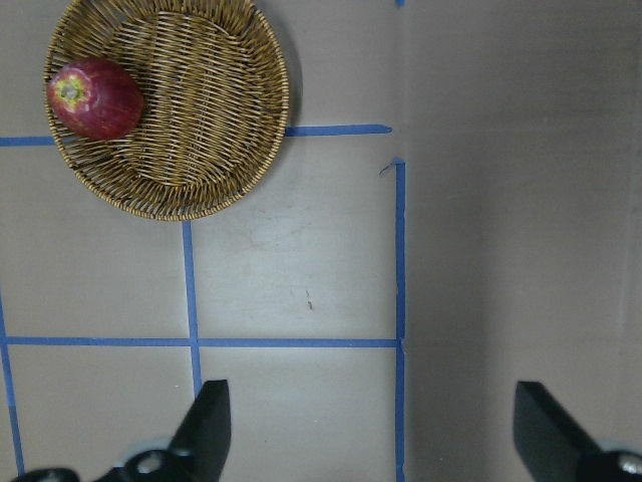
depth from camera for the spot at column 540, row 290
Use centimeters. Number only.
50.3

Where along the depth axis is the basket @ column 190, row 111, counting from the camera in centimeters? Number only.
48.4

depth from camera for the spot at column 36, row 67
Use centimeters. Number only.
48.9

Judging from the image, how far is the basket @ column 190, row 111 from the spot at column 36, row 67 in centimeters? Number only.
17.0

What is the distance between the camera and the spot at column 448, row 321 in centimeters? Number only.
50.9

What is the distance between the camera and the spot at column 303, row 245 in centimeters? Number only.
50.6

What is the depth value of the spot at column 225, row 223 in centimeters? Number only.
50.7

